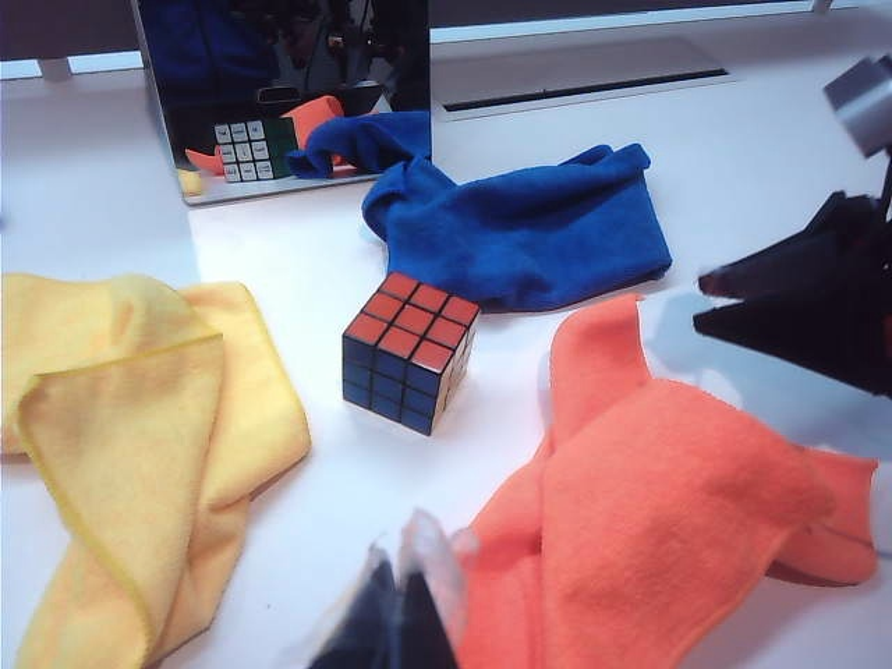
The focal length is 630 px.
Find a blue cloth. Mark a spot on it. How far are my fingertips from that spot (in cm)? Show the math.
Where the fingertips would meet: pixel (396, 590), depth ≈ 9.5 cm
Blue cloth: pixel (537, 237), depth ≈ 46.7 cm
Ahead = object depth − fingertip depth = 46.7 − 9.5 = 37.2 cm
Right of the fingertips ≈ 6.8 cm
Down from the fingertips ≈ -11.1 cm
Distance = √(ahead² + right² + down²) = √(37.2² + 6.8² + (-11.1)²) = 39.4 cm
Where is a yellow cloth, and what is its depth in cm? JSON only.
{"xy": [154, 407], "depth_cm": 31.8}
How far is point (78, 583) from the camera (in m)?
0.263
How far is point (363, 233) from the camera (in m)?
0.470
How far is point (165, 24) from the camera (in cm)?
40.3
